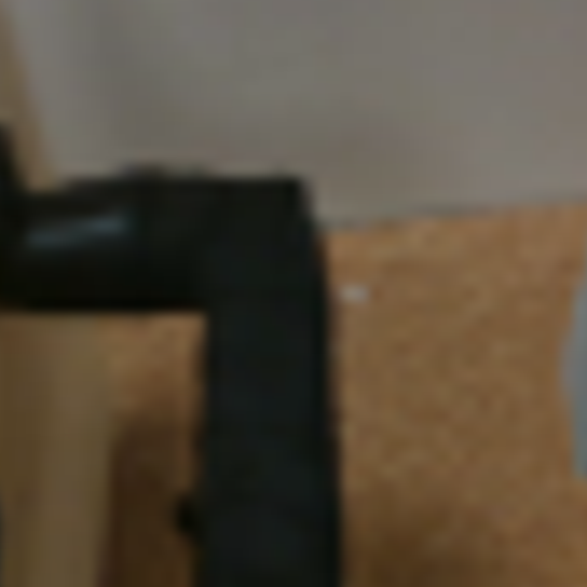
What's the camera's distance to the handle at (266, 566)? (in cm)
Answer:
25.0
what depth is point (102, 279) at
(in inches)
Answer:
12.6
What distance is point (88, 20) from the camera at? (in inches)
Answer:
21.5
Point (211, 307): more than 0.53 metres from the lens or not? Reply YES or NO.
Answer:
NO.
